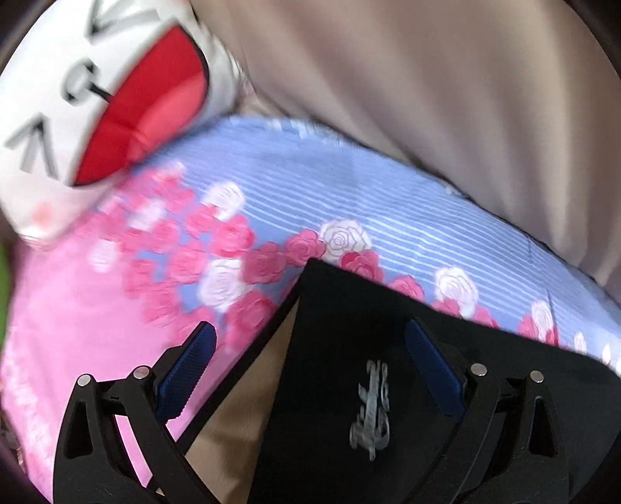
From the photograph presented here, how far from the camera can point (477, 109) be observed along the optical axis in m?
0.104

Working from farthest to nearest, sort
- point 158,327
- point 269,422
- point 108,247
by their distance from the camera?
point 108,247
point 158,327
point 269,422

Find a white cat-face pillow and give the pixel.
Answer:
[97, 97]

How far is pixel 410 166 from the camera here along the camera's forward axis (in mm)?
203

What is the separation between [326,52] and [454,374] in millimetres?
207

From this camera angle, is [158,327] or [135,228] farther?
[135,228]

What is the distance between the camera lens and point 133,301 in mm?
132

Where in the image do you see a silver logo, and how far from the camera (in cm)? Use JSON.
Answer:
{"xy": [371, 411], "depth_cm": 10.0}

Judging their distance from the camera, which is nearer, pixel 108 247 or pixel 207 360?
pixel 207 360

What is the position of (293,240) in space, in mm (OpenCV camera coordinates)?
(-11, -7, 163)

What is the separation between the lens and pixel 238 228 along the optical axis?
0.550 feet

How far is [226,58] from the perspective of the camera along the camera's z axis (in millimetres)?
168

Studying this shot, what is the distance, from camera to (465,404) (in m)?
0.053

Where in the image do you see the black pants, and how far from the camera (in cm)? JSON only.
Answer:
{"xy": [349, 341], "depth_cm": 11.9}

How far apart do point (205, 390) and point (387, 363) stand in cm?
10.1

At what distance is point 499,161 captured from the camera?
125 millimetres

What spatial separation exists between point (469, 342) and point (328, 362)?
94 mm

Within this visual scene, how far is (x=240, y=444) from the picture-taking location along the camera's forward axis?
91mm

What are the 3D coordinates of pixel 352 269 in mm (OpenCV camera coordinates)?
(28, 12, 152)

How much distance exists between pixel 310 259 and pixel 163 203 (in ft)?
0.472
